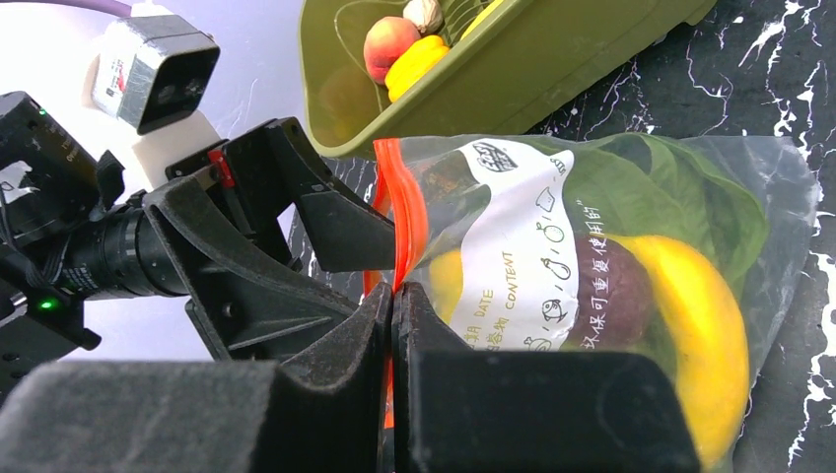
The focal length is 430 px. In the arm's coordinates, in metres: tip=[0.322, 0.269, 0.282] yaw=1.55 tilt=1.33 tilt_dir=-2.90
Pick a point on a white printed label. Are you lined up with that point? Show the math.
White printed label: pixel (515, 312)
Going straight down, the gripper lands at: (653, 340)
Error right in the image: about 0.018 m (measured in the arm's xy plane; from this camera angle, the point appears left of the landing spot)
Error up in the image: about -0.005 m (measured in the arm's xy plane; from this camera angle, the point appears above the landing spot)
Image right, in the arm's axes = (cos(yaw), sin(yaw)) = (cos(1.55), sin(1.55)) = (0.021, 1.000)
Image up, in the arm's axes = (-sin(yaw), cos(yaw)) = (-1.000, 0.021)
Move = error right * image right + error up * image up = 0.018 * (0.021, 1.000) + (-0.005) * (-1.000, 0.021) = (0.005, 0.018) m
Target = tip + move = (0.322, 0.269) + (0.005, 0.018) = (0.327, 0.287) m
Length of the move = sqrt(0.005^2 + 0.018^2) = 0.019 m
Lined up (within 0.02 m)? 0.019 < 0.02, so yes
